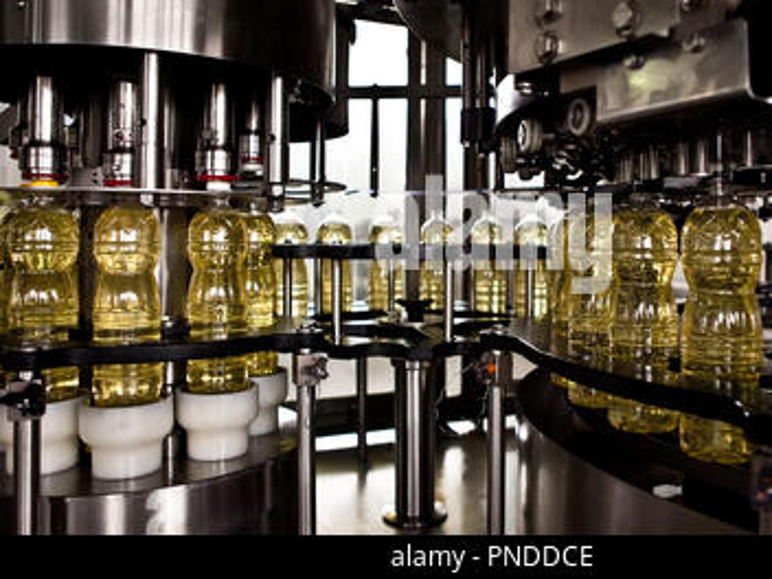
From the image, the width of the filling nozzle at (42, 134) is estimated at 0.043 m.
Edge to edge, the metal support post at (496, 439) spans 0.019 m.
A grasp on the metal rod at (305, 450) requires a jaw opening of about 0.017 m.
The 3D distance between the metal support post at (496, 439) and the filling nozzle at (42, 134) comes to 0.553 m.
